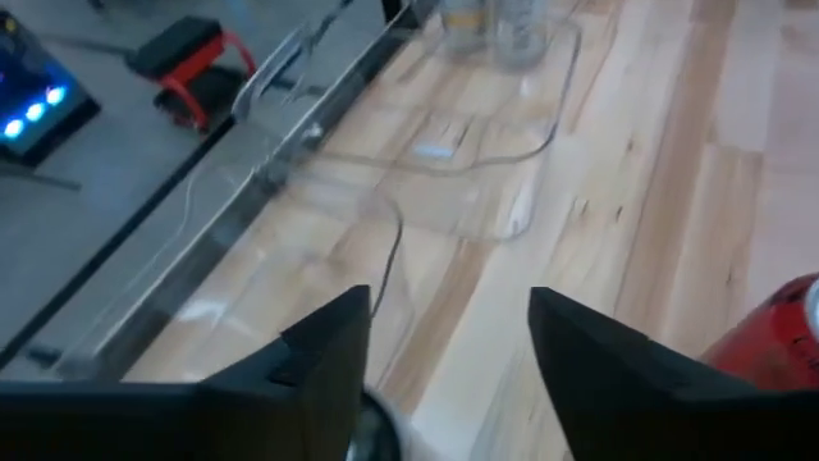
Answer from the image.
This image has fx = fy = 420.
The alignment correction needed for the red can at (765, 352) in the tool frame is 145 millimeters right and 55 millimeters down.
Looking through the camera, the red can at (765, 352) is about 181 millimeters away.
